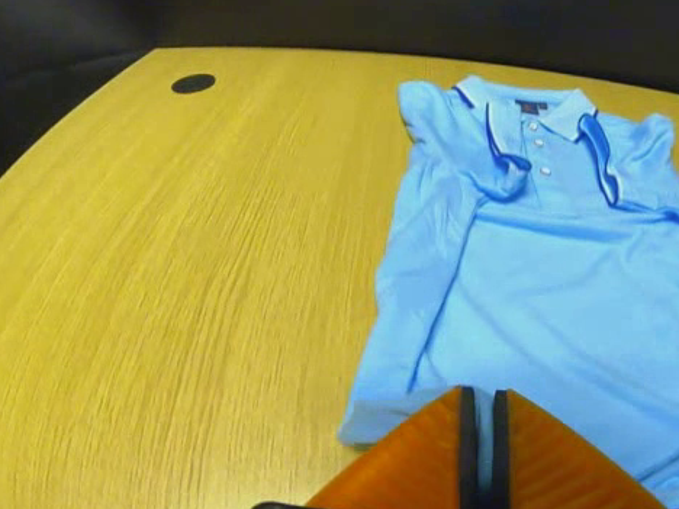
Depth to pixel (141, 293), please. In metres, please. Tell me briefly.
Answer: 0.286 m.
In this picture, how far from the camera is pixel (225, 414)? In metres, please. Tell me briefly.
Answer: It's 0.226 m away.
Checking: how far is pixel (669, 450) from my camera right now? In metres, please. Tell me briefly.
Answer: About 0.177 m from the camera.
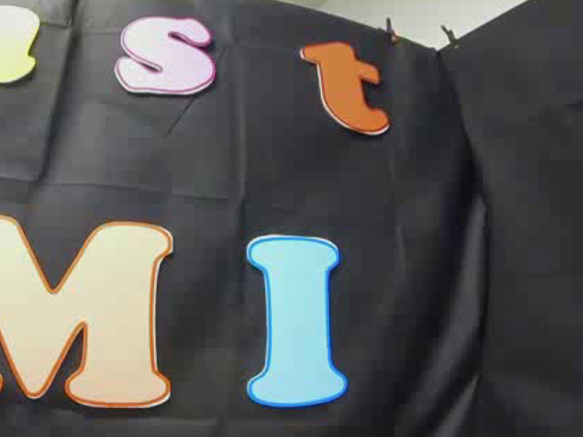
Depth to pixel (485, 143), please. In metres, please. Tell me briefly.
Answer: 1.183 m.
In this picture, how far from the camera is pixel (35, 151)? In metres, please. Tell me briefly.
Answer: It's 0.641 m away.
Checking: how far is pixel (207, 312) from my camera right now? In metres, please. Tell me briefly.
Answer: About 0.649 m from the camera.
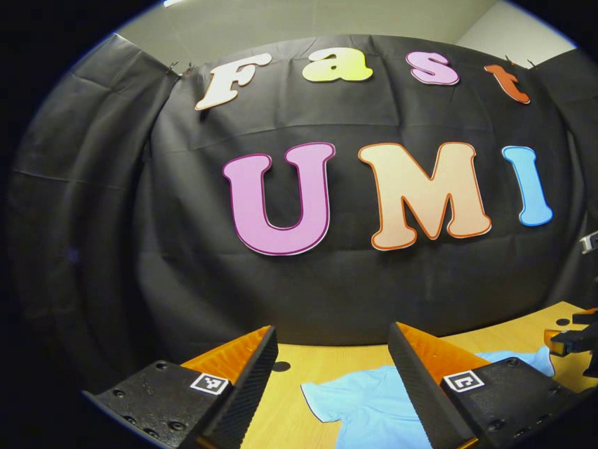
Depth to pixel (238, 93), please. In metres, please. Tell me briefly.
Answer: 0.702 m.
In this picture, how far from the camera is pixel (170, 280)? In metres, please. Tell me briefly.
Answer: It's 0.638 m away.
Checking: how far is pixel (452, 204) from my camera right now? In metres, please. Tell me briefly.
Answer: About 0.461 m from the camera.
